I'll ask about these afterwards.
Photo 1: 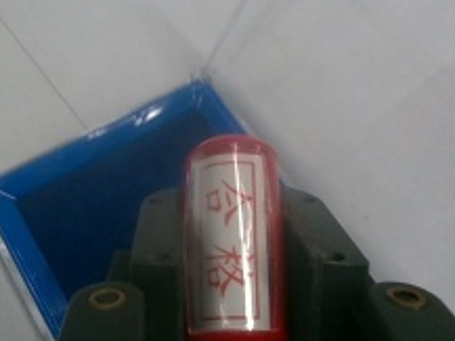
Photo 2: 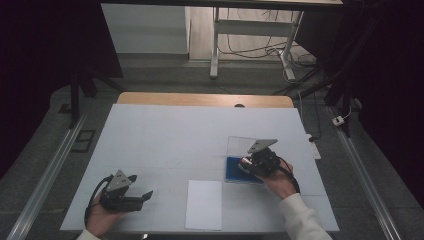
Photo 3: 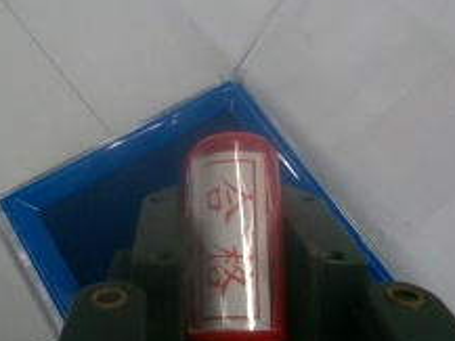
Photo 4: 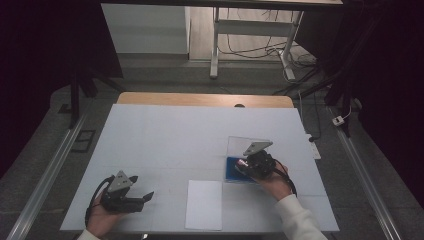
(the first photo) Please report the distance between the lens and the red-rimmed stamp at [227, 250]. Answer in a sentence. The camera sees the red-rimmed stamp at [227, 250] at a depth of 88 millimeters.
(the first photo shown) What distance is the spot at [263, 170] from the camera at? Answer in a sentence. The spot at [263, 170] lies at roughly 96 millimeters from the camera.
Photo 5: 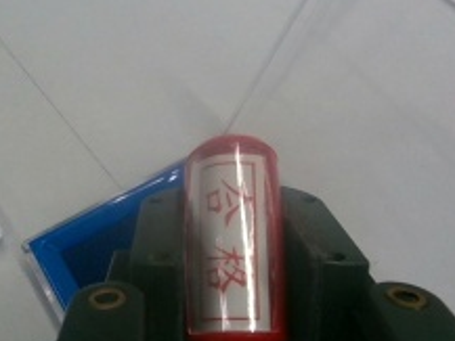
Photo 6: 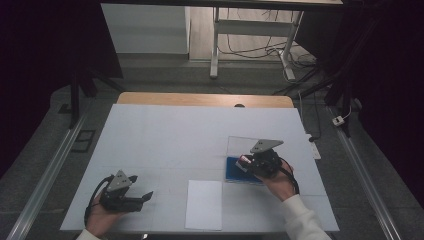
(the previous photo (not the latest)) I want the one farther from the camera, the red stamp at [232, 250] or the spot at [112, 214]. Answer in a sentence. As for the red stamp at [232, 250] and the spot at [112, 214], the farther away is the spot at [112, 214].
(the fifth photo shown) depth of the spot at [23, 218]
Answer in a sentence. Looking through the camera, the spot at [23, 218] is about 171 millimeters away.
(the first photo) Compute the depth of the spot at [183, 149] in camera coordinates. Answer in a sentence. The spot at [183, 149] lies at roughly 149 millimeters from the camera.
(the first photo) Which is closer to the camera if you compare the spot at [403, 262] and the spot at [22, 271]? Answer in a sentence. Weighing the spot at [403, 262] against the spot at [22, 271] for camera distance, the nearer is the spot at [22, 271].
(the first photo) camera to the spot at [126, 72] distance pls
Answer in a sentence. The range from the camera to the spot at [126, 72] is 176 millimeters.
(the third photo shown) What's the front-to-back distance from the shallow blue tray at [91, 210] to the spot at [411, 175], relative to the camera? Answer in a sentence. From the camera, the spot at [411, 175] is more distant than the shallow blue tray at [91, 210] by 39 millimeters.
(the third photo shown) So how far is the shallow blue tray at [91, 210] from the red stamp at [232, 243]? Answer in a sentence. The straight-line distance between the shallow blue tray at [91, 210] and the red stamp at [232, 243] is 55 millimeters.
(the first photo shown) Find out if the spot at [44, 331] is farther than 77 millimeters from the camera Yes
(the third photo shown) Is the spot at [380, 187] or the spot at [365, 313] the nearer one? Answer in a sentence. Depth-wise, of the spot at [380, 187] and the spot at [365, 313], the nearer is the spot at [365, 313].
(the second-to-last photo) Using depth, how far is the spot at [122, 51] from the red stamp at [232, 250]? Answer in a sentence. The real-world distance between the spot at [122, 51] and the red stamp at [232, 250] is approximately 163 millimeters.
